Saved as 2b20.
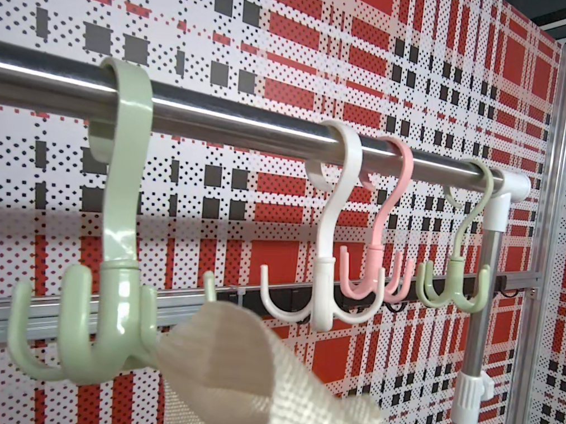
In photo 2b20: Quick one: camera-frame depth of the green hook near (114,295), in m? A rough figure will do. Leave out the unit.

0.16

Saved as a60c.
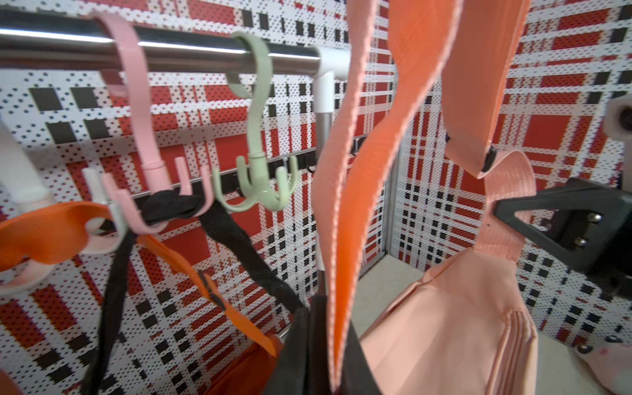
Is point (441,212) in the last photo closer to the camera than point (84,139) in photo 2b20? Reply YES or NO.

NO

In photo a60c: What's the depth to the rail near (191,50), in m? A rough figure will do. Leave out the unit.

0.14

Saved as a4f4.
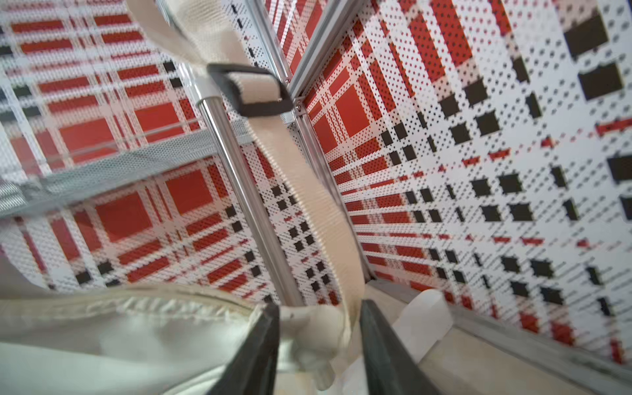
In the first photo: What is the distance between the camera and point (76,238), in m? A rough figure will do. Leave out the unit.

0.39

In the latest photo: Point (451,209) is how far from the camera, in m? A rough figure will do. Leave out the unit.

0.32

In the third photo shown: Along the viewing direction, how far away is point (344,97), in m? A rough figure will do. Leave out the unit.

0.41

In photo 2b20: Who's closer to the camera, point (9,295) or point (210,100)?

point (210,100)

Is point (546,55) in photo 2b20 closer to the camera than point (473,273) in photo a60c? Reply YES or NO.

NO

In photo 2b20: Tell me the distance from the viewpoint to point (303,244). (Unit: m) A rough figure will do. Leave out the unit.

0.51

